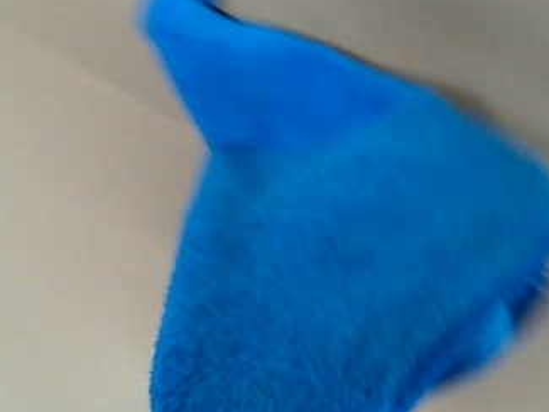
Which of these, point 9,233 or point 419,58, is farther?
point 9,233

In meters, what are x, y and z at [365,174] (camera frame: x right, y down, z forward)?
(0.035, -0.012, 0.253)

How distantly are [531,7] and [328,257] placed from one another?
15.2cm

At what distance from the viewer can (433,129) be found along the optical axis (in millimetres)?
274

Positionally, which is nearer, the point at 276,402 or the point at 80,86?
the point at 276,402

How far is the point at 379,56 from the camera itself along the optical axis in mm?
310

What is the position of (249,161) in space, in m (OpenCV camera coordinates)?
(-0.011, -0.019, 0.280)

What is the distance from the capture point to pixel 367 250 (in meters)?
0.22

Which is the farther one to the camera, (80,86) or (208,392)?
(80,86)

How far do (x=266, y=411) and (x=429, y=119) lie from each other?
0.16m

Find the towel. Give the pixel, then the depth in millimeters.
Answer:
[338,311], 196 millimeters

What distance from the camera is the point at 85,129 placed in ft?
1.24

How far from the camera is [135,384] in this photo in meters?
0.47

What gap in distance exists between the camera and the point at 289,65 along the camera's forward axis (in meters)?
0.30

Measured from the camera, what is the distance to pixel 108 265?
0.42m

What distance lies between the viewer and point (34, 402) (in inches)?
20.29

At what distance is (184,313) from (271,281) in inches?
1.20

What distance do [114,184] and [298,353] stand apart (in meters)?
0.24
